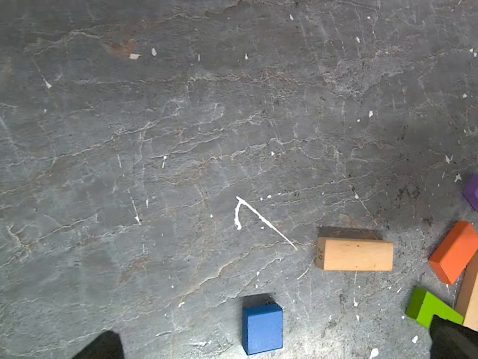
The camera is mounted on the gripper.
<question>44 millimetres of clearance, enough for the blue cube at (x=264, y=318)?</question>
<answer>yes</answer>
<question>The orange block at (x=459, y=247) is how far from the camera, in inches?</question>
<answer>13 inches, roughly.</answer>
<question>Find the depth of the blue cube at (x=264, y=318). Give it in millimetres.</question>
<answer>I'd estimate 250 millimetres.</answer>
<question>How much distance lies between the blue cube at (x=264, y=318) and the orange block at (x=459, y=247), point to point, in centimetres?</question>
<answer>Straight line: 22 centimetres.</answer>
